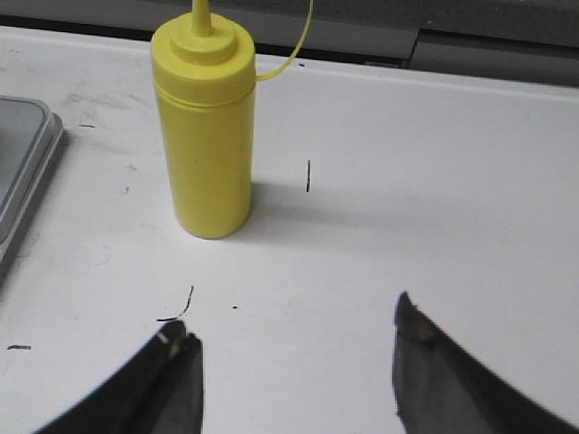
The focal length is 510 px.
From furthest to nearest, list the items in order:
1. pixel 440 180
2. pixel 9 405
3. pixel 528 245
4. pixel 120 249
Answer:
pixel 440 180, pixel 528 245, pixel 120 249, pixel 9 405

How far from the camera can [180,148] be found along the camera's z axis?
0.33 meters

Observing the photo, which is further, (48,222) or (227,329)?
(48,222)

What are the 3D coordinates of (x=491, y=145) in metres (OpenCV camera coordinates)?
(0.199, -0.070, 0.509)

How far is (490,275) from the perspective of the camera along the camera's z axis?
0.42m

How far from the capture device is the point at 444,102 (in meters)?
0.54

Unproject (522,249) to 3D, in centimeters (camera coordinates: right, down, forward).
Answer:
(19.7, 2.8, 43.9)

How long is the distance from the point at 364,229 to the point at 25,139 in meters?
0.28

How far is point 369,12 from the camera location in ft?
1.66

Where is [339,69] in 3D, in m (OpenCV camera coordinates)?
(0.054, -0.161, 0.556)

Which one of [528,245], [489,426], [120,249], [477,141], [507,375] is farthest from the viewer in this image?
[477,141]

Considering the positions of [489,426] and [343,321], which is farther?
[343,321]

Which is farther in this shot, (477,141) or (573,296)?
(477,141)

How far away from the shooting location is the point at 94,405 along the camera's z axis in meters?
0.08

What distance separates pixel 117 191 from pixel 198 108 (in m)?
0.17

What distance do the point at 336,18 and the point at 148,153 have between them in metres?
0.23

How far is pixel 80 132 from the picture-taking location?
1.536 ft

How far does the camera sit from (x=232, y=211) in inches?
15.52

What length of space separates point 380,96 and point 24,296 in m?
0.38

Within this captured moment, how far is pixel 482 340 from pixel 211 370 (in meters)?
0.20

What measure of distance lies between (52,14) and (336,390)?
477mm

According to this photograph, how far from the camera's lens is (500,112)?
0.54 m

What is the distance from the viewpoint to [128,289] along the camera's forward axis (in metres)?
0.38
